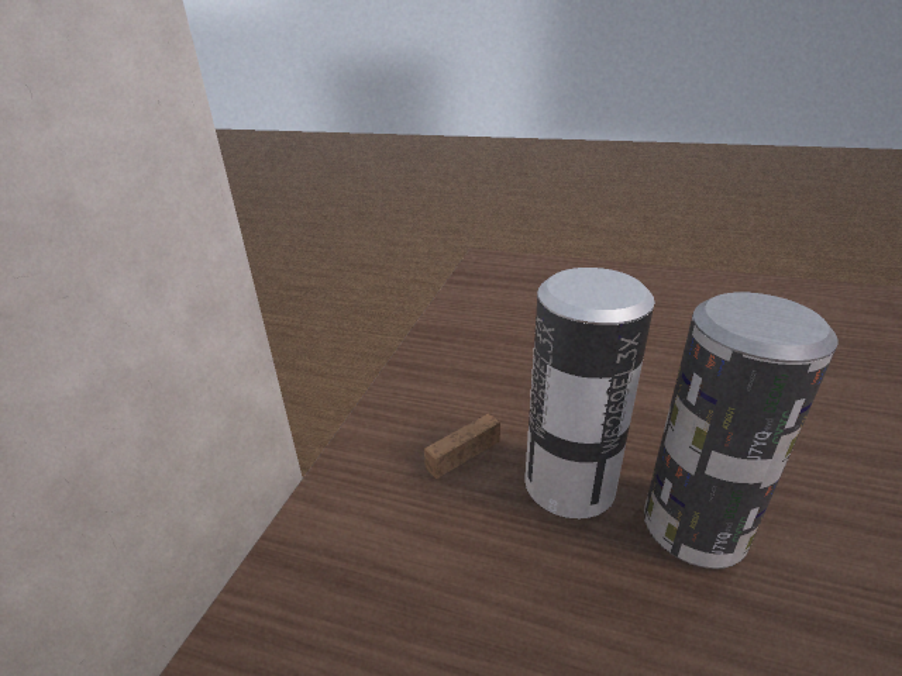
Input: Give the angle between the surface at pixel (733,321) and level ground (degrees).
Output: 0
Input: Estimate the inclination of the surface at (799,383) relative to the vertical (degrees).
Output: 0
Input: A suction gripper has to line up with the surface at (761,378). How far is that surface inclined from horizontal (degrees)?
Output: 90
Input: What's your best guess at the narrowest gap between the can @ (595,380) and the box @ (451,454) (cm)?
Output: 2.9
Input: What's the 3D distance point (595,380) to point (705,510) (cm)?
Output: 8.1
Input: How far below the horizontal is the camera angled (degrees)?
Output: 32
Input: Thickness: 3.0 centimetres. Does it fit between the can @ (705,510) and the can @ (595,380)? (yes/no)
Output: No
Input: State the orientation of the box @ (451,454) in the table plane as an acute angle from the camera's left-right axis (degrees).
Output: 38
